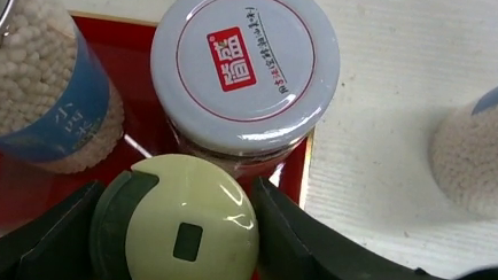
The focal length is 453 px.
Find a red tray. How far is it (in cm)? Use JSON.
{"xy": [14, 191], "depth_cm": 23.5}
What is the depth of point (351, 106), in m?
0.240
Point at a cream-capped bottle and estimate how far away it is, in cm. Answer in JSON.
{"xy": [180, 248], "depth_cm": 12.0}
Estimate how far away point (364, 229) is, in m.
0.225
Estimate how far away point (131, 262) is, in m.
0.120
